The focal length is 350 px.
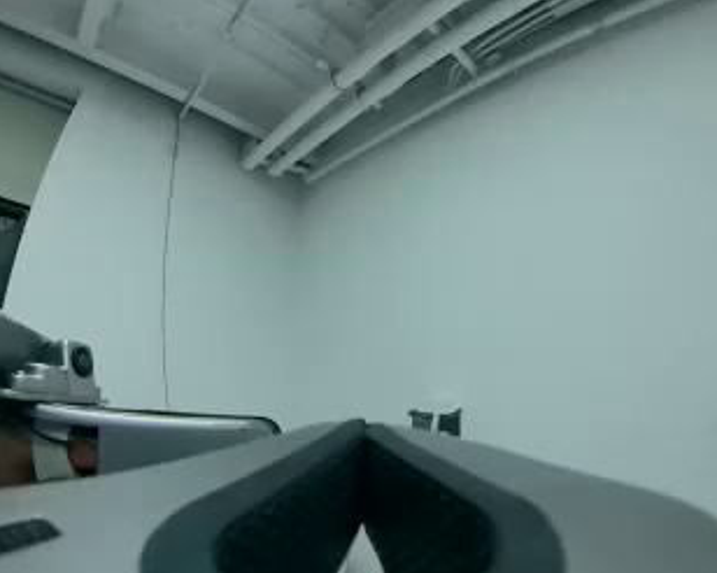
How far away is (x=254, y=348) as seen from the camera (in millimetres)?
2074

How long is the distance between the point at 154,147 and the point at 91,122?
40.3 cm

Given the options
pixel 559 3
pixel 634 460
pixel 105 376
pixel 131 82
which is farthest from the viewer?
pixel 131 82

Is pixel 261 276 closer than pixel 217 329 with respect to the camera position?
No

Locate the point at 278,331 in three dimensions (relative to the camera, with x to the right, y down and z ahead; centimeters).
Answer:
(-50.7, 29.1, 219.7)

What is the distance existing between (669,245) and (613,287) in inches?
8.63

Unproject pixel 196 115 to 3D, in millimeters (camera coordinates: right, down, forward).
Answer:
(-1105, -1133, 2076)

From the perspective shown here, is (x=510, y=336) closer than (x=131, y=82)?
Yes

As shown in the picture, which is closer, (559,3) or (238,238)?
(559,3)

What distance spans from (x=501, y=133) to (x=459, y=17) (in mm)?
627

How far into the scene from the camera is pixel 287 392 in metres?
2.15

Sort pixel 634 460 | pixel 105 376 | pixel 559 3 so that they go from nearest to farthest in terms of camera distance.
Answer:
1. pixel 634 460
2. pixel 559 3
3. pixel 105 376

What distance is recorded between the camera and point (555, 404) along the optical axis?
1.05m

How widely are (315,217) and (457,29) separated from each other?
1484 millimetres

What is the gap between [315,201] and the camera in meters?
2.40

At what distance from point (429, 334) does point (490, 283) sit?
1.128 ft

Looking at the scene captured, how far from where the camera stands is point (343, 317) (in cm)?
192.6

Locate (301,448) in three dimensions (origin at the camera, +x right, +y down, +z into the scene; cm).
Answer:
(-1.5, 4.2, 8.7)

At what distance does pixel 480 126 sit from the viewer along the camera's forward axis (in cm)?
146.3

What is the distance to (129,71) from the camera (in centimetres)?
156.5

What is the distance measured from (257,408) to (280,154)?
1.63m

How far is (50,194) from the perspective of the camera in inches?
56.17

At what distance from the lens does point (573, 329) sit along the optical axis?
1046 mm
